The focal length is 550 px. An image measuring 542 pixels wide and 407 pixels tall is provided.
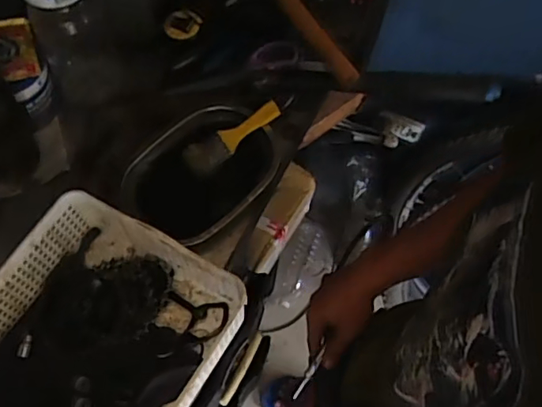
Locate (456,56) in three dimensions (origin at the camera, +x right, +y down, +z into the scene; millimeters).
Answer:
(343, -269, 1075)

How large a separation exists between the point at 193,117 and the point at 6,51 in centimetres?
24.3

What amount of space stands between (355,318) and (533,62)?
0.69 m

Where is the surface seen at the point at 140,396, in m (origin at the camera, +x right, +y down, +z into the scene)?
(-0.142, 0.210, 0.573)

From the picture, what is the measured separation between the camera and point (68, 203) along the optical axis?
24.32 inches

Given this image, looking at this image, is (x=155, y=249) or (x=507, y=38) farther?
(x=507, y=38)

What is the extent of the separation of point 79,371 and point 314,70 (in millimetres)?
498

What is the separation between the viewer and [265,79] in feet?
2.49

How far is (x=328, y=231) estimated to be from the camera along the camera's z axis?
5.112ft

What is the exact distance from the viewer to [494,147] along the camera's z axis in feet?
3.84

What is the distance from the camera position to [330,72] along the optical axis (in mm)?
792

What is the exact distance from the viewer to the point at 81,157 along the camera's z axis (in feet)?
2.37

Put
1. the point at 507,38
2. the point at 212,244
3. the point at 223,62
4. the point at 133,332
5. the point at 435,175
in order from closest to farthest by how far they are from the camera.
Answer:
the point at 133,332 → the point at 212,244 → the point at 223,62 → the point at 507,38 → the point at 435,175

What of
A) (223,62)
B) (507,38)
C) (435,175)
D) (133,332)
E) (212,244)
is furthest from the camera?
(435,175)

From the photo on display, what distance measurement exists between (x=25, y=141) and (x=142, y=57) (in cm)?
23.1

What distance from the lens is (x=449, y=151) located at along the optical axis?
1.19m

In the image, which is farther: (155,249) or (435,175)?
(435,175)

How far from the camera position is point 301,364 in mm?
1425

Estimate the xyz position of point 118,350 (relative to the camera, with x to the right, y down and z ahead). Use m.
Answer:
(-0.169, 0.163, 0.588)

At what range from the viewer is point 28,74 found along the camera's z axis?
688 mm

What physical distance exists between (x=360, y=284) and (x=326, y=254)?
0.93m

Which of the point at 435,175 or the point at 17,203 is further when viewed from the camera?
the point at 435,175

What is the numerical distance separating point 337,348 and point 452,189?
2.427 feet
